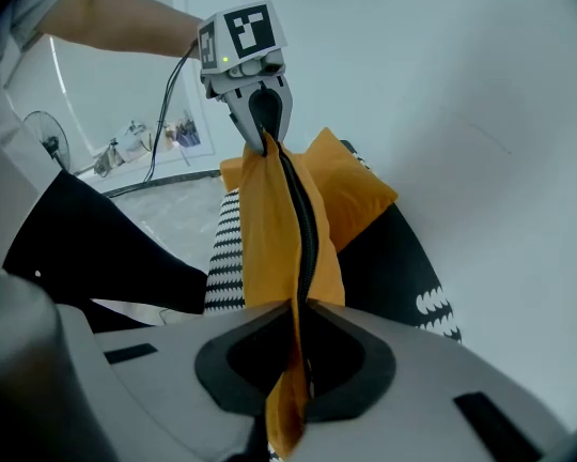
Prompt: Give me the range from the camera to the surface at (250, 73).
Response: Approx. 14.3 cm.

Prompt: Which object lies further away from the lens, the surface at (228, 198) or the surface at (207, 197)?
Response: The surface at (207, 197).

Prompt: which one closer to camera, the surface at (346, 72) or the surface at (420, 283)?
Response: The surface at (420, 283).

Prompt: What's the camera depth reading for the surface at (234, 87)?
Response: Approx. 15.0 cm.

Prompt: Could you estimate how far the surface at (438, 317) is from the camera?
Response: Approx. 24.2 cm.

